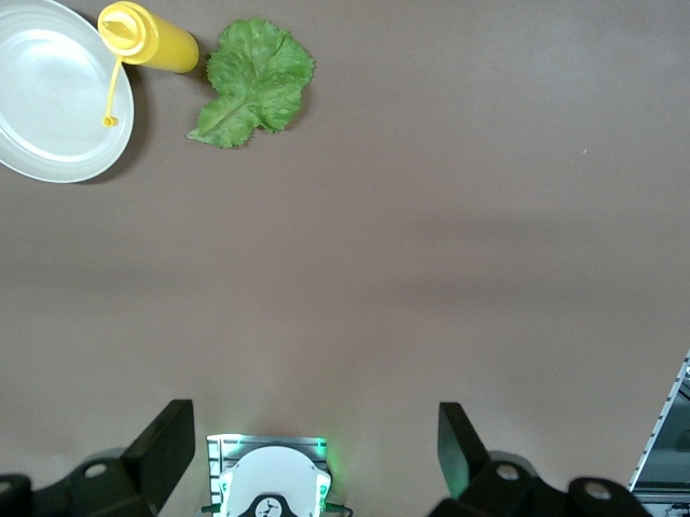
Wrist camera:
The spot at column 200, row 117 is 0.016 metres above the tabletop.
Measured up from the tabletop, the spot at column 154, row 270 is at 0.000 metres.
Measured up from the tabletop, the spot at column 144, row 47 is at 0.149 metres.
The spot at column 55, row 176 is 0.020 metres above the tabletop.
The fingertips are 0.408 metres off the tabletop.
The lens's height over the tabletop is 0.541 metres.
